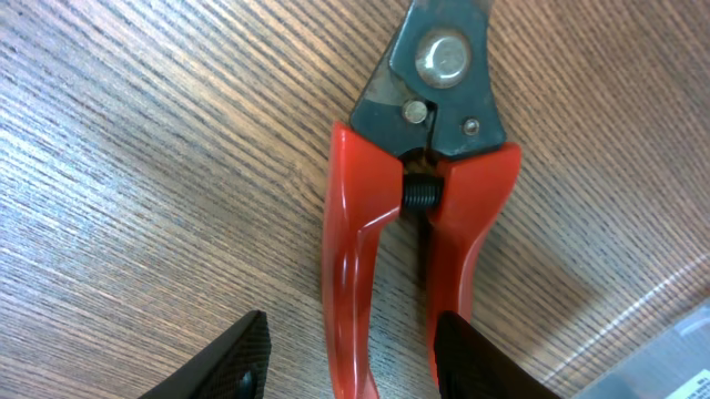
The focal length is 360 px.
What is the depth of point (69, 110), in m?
0.088
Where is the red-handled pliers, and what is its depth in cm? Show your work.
Location: (425, 114)
Endpoints: (327, 192), (502, 207)
Apparent span = sqrt((502 - 327)**2 + (207 - 192)**2) = 176 px
Actual span ~ 4.6 cm
Depth = focal length * actual span / apparent span = 360 * 4.6 / 176 = 9.4 cm
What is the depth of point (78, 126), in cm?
9.0
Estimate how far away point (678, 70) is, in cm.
10.9
